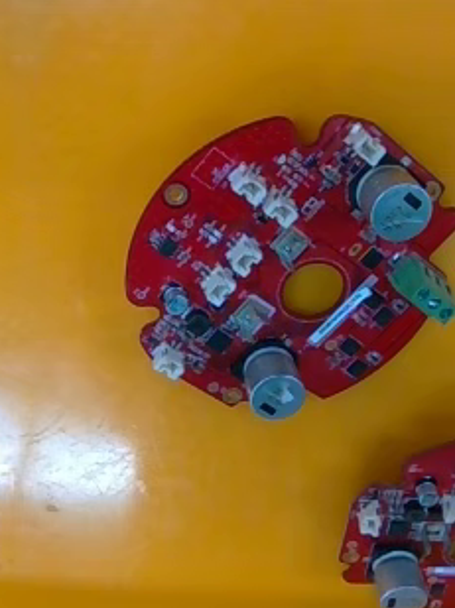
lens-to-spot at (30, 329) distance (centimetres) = 23.3
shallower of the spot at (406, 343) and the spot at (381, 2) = spot at (381, 2)
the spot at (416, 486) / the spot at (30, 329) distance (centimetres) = 12.9
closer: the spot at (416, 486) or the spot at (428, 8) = spot at (428, 8)
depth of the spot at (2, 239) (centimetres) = 22.1
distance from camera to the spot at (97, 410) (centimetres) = 24.6
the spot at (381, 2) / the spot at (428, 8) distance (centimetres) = 1.2
